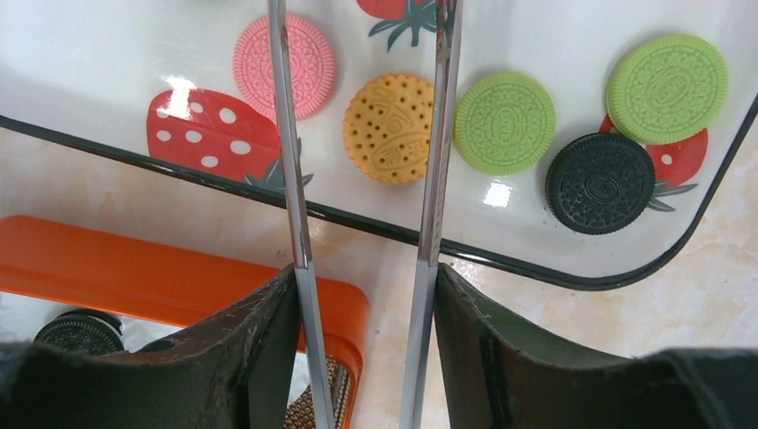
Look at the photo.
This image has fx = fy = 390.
### Does the pink cookie located at (x=311, y=57) have to be pushed rightward to align with the gripper, assuming the gripper remains in place? Return a boolean.
True

### Are the robot's fingers to the right of the black cookie located at (x=601, y=172)? Return a boolean.
False

### With respect to the orange cookie located at (x=388, y=115), is the black cookie located at (x=601, y=172) on the right or the left as seen in the photo?
right

### As seen in the frame, should the pink cookie located at (x=311, y=57) be carried up or down to reach the black cookie located at (x=601, y=172)?
down

